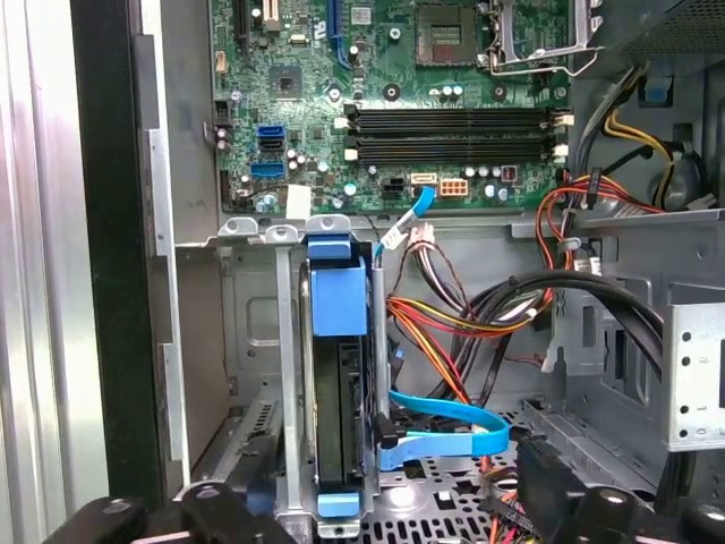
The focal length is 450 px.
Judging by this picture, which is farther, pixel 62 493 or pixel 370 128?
pixel 62 493

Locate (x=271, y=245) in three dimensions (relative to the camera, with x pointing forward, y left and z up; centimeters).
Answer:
(17.7, 3.6, 1.3)

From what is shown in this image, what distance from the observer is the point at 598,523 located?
0.094 m

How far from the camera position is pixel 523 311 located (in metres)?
0.289

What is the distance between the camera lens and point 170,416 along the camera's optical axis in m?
0.166

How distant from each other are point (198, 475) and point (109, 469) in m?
0.065

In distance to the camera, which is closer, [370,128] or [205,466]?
[205,466]

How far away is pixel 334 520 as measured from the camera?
18.3cm

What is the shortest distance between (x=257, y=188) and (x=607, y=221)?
0.225 meters

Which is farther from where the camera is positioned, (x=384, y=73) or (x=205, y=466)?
(x=384, y=73)

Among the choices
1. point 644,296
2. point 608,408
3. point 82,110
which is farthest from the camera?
point 608,408

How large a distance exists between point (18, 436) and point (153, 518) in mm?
324

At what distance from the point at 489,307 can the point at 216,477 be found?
7.17 inches

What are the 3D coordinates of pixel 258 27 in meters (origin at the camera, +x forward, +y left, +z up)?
(0.301, 0.070, 0.169)

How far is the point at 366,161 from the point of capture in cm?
30.7

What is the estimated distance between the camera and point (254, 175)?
0.994 ft

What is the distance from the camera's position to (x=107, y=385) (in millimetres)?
158

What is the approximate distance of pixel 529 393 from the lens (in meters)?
0.347

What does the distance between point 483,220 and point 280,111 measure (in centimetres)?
16.4

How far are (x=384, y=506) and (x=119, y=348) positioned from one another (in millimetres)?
136

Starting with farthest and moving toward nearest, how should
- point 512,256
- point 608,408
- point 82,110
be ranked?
point 512,256, point 608,408, point 82,110

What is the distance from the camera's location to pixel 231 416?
1.023 ft

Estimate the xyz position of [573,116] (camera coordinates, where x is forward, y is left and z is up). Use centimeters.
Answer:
(29.8, -14.2, 10.8)
